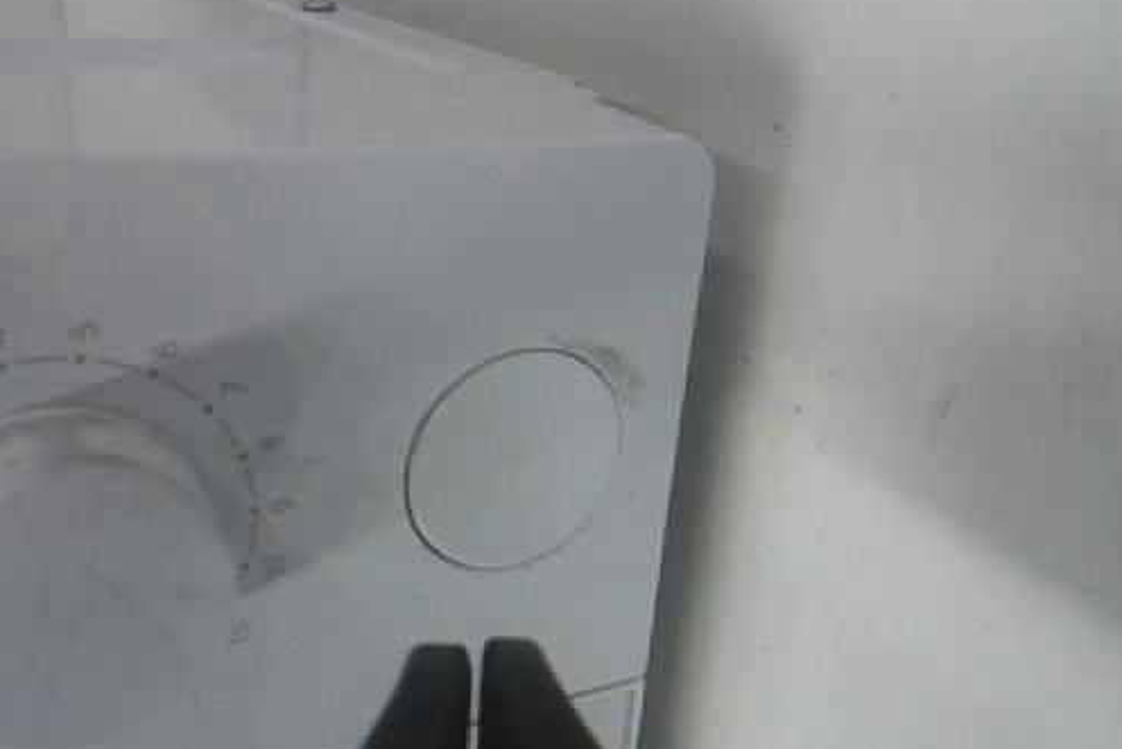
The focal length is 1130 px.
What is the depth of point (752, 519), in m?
0.192
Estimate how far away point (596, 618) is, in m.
0.185
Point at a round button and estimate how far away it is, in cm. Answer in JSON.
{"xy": [512, 458], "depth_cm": 16.4}
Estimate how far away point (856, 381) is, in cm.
16.6
